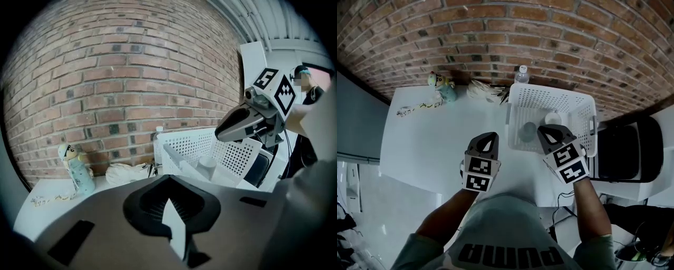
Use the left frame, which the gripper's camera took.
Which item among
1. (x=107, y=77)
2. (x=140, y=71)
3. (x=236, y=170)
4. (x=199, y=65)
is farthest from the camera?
(x=199, y=65)

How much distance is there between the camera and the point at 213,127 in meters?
0.576

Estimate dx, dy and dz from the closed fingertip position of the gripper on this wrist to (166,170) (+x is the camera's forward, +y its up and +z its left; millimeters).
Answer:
(164, -69, 15)

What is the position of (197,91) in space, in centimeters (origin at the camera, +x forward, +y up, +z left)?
(41.5, 26.2, -17.3)

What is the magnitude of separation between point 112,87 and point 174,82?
0.907 ft

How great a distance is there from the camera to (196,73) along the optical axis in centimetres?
37.4

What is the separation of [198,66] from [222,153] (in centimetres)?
52.2

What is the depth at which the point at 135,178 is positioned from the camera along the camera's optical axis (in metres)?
0.310

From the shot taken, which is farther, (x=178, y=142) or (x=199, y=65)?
(x=199, y=65)

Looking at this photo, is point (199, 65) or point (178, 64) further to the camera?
point (199, 65)

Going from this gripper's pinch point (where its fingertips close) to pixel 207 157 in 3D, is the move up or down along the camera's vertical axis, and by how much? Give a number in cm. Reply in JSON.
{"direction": "down", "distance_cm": 4.6}

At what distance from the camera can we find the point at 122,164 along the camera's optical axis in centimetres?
32.8

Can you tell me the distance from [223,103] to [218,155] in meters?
0.449

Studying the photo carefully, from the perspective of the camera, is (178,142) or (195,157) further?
(195,157)

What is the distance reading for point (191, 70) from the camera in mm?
358

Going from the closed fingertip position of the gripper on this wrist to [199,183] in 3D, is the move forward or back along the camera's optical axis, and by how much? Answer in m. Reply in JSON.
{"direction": "back", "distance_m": 0.035}

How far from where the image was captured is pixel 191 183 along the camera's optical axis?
0.078 meters

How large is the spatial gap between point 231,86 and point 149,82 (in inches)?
29.70

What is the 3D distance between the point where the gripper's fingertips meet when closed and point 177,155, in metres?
0.050

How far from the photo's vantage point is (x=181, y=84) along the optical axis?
362 mm

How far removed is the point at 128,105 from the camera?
297 millimetres

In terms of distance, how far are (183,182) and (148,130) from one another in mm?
314

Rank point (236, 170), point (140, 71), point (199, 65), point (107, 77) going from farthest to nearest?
point (199, 65) → point (236, 170) → point (140, 71) → point (107, 77)

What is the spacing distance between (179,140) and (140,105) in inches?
8.79

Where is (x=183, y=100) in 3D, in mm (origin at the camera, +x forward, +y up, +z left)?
(397, 187, -81)

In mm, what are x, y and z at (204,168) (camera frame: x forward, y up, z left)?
(296, -132, -149)

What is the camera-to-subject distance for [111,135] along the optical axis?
0.300 m
